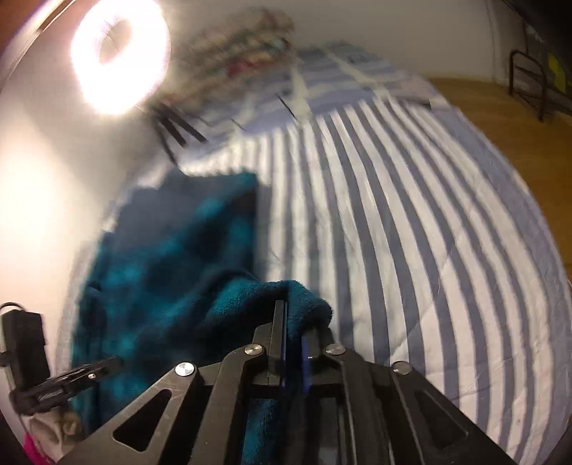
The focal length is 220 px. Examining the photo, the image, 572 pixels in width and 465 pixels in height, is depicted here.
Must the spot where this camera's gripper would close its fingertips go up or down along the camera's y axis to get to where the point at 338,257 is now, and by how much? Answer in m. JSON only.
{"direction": "up", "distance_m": 0.029}

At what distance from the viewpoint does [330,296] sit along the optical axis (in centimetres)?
15.6

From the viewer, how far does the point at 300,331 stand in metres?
0.10

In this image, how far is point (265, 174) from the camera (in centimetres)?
26.5

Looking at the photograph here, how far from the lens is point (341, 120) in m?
0.27

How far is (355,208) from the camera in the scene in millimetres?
187

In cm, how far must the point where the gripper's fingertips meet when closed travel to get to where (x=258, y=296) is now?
2.0

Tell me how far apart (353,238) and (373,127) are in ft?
0.55

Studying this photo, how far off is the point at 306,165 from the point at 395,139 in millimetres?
111

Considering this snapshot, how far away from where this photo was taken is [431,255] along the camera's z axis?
13.8 centimetres

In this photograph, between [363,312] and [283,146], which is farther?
[283,146]

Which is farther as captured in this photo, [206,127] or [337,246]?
[206,127]

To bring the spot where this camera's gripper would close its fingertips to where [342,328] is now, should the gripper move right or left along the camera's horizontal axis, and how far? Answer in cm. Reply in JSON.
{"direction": "right", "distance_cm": 3.7}

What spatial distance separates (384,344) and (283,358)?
0.09 meters

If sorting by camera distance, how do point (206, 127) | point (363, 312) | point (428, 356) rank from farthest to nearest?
point (206, 127) → point (363, 312) → point (428, 356)

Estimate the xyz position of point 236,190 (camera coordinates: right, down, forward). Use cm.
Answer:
(-5.7, -6.5, 24.2)

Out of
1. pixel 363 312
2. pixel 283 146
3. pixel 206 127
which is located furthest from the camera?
pixel 206 127

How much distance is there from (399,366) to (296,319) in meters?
0.05

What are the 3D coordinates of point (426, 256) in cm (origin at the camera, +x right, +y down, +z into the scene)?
(10.2, 0.6, 14.0)

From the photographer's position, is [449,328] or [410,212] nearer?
[449,328]

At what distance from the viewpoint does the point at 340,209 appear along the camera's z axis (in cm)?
19.2

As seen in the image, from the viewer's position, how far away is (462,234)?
132 mm

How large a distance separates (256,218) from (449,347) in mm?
208

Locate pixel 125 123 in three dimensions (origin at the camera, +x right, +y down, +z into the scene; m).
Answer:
(-0.743, -0.570, 0.691)

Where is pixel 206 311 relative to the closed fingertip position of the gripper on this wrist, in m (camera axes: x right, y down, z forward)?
(-0.061, 0.011, 0.024)

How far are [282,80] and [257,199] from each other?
54.9cm

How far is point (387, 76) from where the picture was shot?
0.34 m
